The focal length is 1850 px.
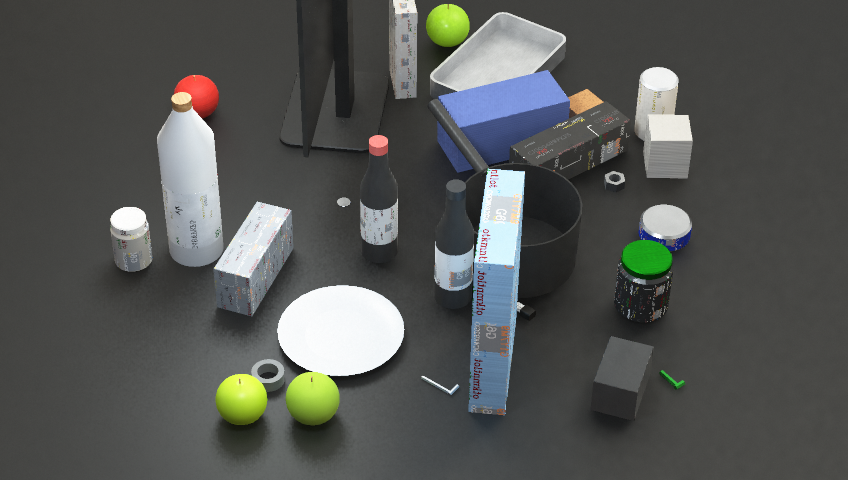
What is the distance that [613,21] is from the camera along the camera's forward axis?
3.486 metres

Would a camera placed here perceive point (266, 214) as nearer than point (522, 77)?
Yes

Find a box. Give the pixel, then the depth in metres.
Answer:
[495, 291], 2.580 metres

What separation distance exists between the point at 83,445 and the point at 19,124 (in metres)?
0.771

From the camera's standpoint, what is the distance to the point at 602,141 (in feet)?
10.320

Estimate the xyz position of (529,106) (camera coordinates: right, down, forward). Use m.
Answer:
(0.179, -0.227, 3.135)

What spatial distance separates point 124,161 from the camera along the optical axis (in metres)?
3.173

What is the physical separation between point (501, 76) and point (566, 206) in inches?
17.22

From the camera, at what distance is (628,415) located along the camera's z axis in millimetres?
2741

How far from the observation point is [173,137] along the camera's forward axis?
2820mm

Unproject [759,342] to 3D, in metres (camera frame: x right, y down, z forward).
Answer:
(0.521, 0.159, 2.868)

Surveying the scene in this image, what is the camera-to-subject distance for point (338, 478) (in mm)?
2660

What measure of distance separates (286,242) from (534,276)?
0.405 m

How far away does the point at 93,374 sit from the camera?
2805 mm

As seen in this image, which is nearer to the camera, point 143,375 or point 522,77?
point 143,375

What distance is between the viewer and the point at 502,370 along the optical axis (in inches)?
105.75

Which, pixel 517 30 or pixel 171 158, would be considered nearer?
pixel 171 158

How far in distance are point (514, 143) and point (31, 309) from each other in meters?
0.860
